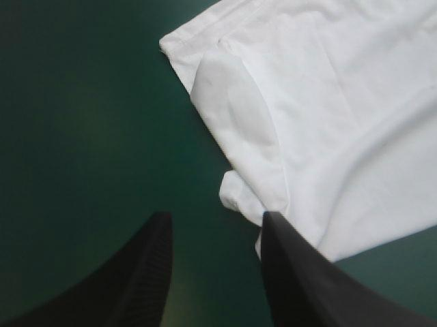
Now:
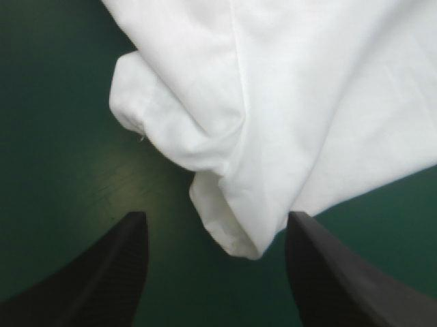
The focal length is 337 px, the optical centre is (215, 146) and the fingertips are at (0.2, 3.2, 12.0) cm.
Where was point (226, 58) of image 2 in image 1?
[278, 175]
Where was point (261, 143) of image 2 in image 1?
[296, 218]
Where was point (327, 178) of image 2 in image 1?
[332, 243]
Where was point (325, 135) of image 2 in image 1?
[330, 217]
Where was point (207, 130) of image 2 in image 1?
[269, 208]
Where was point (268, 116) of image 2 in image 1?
[299, 205]
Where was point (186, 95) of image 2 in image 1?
[259, 191]
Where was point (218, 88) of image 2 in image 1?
[274, 188]
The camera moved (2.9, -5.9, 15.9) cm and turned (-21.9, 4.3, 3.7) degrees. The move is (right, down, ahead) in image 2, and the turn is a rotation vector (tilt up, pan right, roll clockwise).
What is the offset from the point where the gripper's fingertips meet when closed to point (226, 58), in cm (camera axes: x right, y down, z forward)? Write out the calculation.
Same point in image 1: (278, 175)
Lens distortion: small
With the camera's turn undone = (278, 175) rotated by (21.9, -4.3, -3.7) degrees = (252, 40)
Disparity in x = 252 − 226 = 26 px
Pixels from centre = 252 − 215 = 37 px
Depth = (focal length × move right − pixels from centre × move ahead) ÷ disparity = (337 × 2.9 − 37 × 15.9) ÷ 26 = (977.3 − 588.3) ÷ 26 = 389 ÷ 26 = 15.0 cm
Right of the camera = (x − centre x) × depth ÷ focal length = (226 − 215) × 15.0 ÷ 337 = 0.5 cm
Down from the camera = (y − centre y) × depth ÷ focal length = (58 − 146) × 15.0 ÷ 337 = -3.9 cm
Offset = (right, down, depth) − fingertips = (0.5, -3.9, 15.0) − (0.2, 3.2, 12.0) = (0.3, -7.1, 3.0) cm
Between the fingers? no
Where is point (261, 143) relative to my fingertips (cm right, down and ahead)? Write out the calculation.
Same point in image 1: (296, 218)
Lens distortion: small
With the camera's turn undone = (296, 218) rotated by (21.9, -4.3, -3.7) degrees = (269, 83)
Disparity in y = 83 − 143 = -60 px
Pixels from centre = 83 − 146 = -63 px
Depth = (focal length × move down − pixels from centre × move ahead) ÷ disparity = (337 × (-5.9) − (-63) × 15.9) ÷ (-60) = (-1988.3 − (-1001.7)) ÷ (-60) = -986.6 ÷ (-60) = 16.4 cm
Right of the camera = (x − centre x) × depth ÷ focal length = (261 − 215) × 16.4 ÷ 337 = 2.2 cm
Down from the camera = (y − centre y) × depth ÷ focal length = (143 − 146) × 16.4 ÷ 337 = -0.1 cm
Offset = (right, down, depth) − fingertips = (2.2, -0.1, 16.4) − (0.2, 3.2, 12.0) = (2.0, -3.3, 4.4) cm
Between the fingers? no
